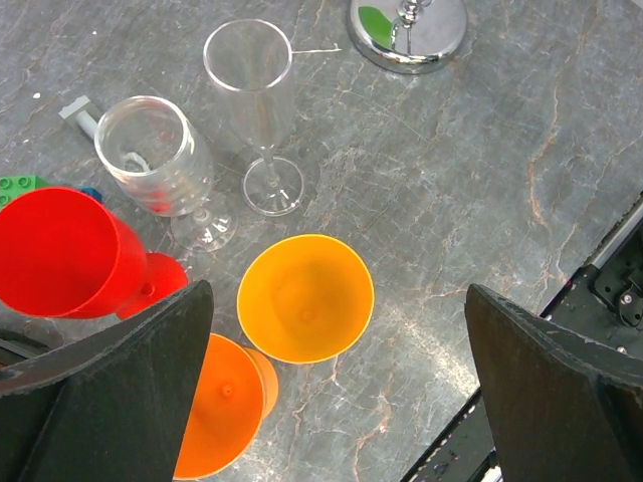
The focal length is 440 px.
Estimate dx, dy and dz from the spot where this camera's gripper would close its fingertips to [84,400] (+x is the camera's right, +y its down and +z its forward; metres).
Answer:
(-0.048, 0.009, -0.071)

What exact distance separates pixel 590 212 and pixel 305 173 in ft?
1.051

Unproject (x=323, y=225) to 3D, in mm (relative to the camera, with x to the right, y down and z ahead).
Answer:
(2, -16, 458)

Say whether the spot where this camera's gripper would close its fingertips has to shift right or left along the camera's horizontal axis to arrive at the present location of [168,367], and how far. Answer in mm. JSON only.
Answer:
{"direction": "left", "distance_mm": 46}

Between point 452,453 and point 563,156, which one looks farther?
point 563,156

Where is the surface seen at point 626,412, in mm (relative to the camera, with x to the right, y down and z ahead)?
(47, 26, 63)

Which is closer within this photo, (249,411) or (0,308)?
(249,411)

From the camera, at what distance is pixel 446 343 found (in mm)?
427

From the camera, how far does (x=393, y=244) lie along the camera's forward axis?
1.488 ft

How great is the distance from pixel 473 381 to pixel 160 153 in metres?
0.348

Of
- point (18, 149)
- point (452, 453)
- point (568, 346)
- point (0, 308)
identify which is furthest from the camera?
point (18, 149)

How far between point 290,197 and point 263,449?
0.811 ft

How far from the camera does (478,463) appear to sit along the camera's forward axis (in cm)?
39.8

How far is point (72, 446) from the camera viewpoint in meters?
0.075

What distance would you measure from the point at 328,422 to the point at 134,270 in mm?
226

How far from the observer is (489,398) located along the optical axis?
122 millimetres

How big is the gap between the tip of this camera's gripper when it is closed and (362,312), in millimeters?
137

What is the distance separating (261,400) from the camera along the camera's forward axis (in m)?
0.257

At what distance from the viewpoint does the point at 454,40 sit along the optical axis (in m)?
0.508

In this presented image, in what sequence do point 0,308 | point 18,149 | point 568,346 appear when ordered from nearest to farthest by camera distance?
point 568,346
point 0,308
point 18,149

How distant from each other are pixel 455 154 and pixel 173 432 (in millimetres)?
439

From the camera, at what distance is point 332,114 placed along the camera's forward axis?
49.2 centimetres

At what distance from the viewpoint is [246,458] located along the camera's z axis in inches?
15.63

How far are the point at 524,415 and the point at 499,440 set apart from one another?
21 mm

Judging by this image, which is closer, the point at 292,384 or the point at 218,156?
the point at 292,384

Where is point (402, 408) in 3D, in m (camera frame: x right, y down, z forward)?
(0.078, 0.160, 0.411)

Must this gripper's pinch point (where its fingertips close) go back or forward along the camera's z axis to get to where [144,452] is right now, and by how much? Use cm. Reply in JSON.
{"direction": "back", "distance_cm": 4.8}
